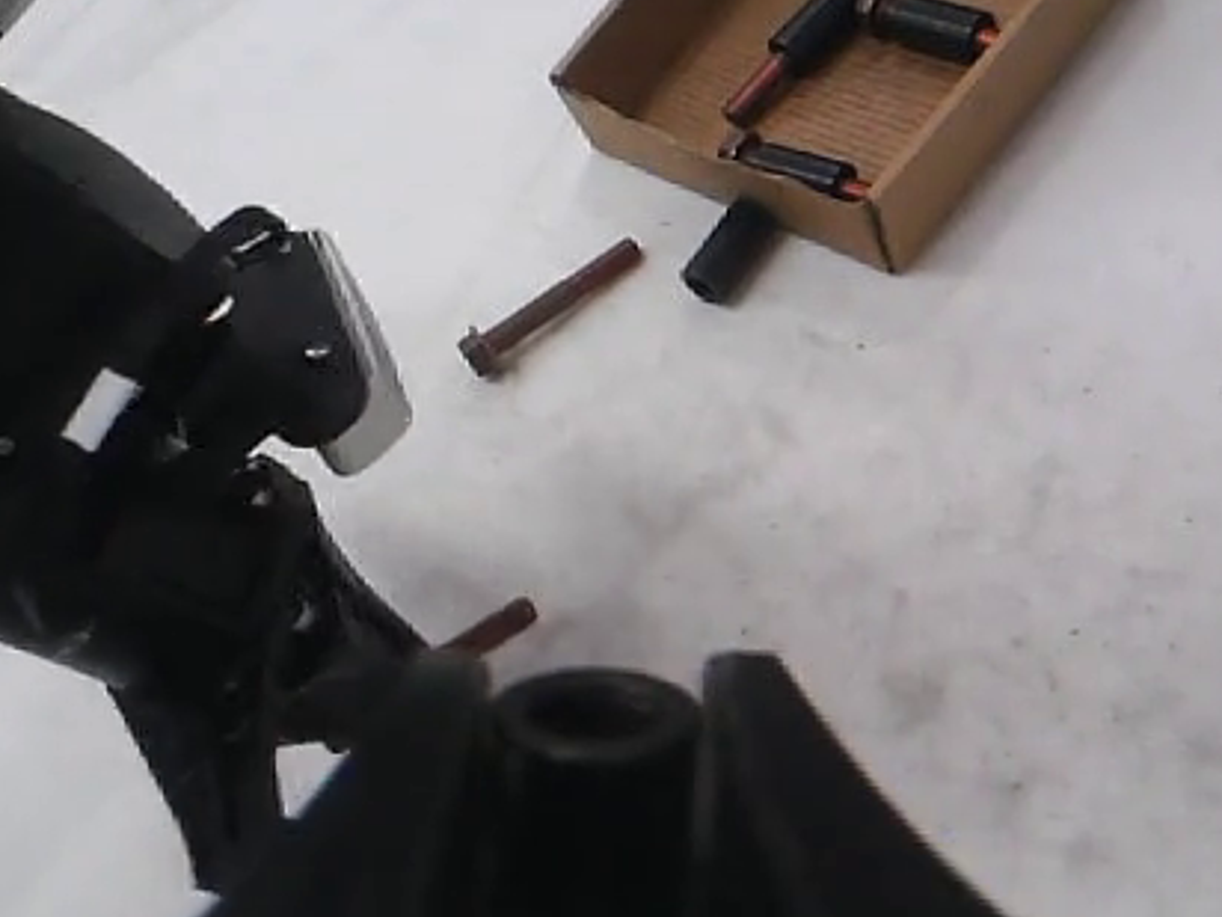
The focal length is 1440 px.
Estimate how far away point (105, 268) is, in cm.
30.4
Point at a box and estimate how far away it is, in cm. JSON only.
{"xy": [1021, 81], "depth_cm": 47.8}
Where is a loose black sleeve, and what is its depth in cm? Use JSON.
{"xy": [734, 250], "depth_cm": 49.3}
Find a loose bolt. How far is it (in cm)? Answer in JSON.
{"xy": [553, 307], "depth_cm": 52.1}
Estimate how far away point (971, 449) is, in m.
0.431
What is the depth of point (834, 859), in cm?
8.4
